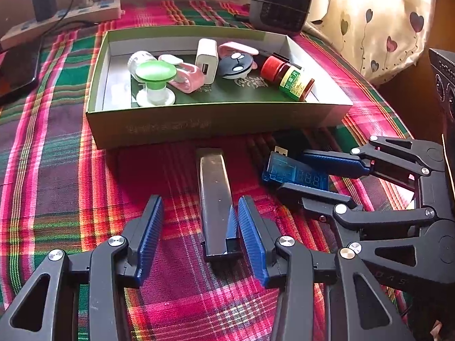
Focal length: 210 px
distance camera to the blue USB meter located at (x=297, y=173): 140 mm.
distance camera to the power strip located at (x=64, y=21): 265 mm.
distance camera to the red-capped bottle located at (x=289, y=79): 193 mm.
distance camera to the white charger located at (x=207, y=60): 181 mm.
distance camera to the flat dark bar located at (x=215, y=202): 123 mm.
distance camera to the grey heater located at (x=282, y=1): 290 mm.
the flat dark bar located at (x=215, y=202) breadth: 20 mm.
